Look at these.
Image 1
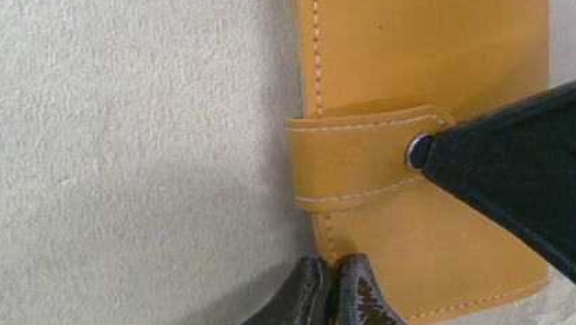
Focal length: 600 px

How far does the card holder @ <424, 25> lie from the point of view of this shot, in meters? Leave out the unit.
0.139

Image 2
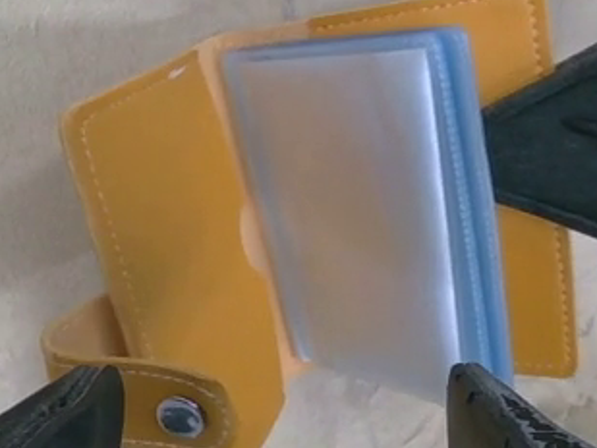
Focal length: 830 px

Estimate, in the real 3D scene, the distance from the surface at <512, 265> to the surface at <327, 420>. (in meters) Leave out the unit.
0.095

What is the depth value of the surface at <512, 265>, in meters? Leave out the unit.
0.210

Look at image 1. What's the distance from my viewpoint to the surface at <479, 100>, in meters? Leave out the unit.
0.148

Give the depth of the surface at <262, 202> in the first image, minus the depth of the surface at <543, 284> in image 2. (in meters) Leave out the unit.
-0.059

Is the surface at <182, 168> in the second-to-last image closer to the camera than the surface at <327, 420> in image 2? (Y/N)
Y

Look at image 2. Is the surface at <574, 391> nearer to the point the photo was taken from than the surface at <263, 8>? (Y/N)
N

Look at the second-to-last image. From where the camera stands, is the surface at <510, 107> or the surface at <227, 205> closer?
surface at <510, 107>

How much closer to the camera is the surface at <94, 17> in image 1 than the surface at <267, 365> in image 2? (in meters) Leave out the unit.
0.080

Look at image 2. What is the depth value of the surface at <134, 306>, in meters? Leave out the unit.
0.176

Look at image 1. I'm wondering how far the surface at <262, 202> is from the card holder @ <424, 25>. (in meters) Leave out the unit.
0.059

